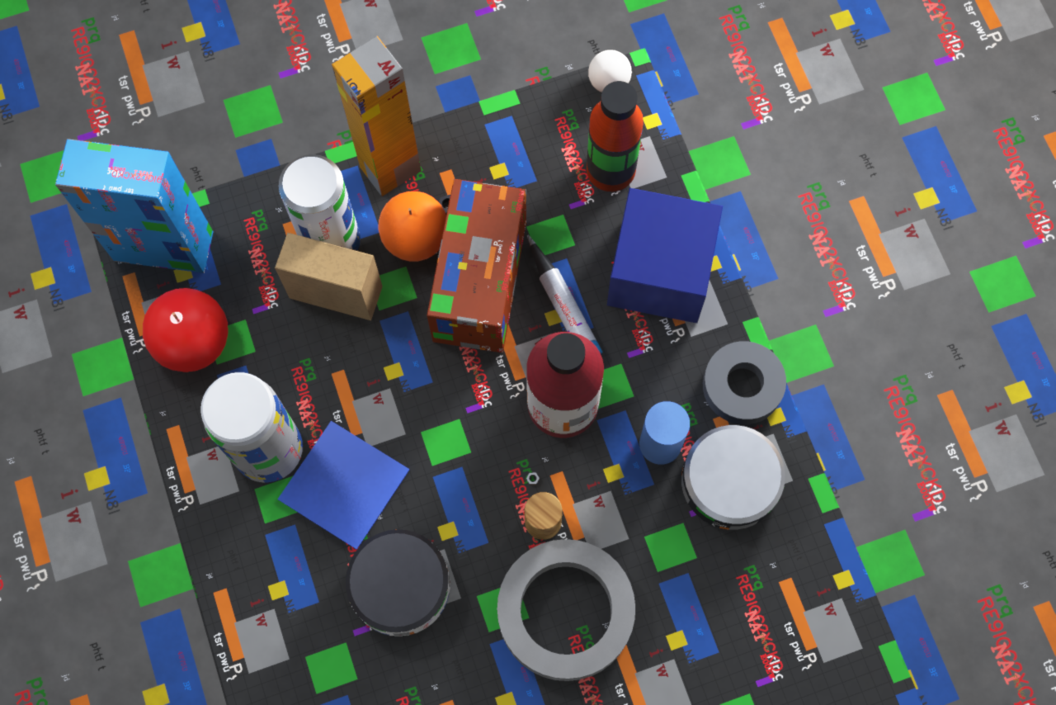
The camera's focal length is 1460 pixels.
Q: Looking at this photo, what's the depth of the marker seen at column 561, row 295? [feet] Return JSON.
A: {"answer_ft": 4.3}
Q: Depth-wise, the box seen at column 329, row 276 or the spot at pixel column 1027, row 664: which comes first? Return JSON.
A: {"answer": "box seen at column 329, row 276"}
Q: Is the spot at pixel column 0, row 245 at a shallower depth than the ball seen at column 609, row 69? Return JSON.
A: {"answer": false}
Q: What's the camera depth reading for the spot at pixel column 334, row 438? [feet] Return JSON.
A: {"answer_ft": 4.2}
Q: What's the camera-distance offset of the spot at pixel column 67, row 471 beyond the spot at pixel column 292, row 579? [feet] Return JSON.
A: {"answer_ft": 2.8}
Q: The spot at pixel column 465, row 16 and the spot at pixel column 383, row 191: which one is nearer to the camera? Return JSON.
A: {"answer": "spot at pixel column 383, row 191"}
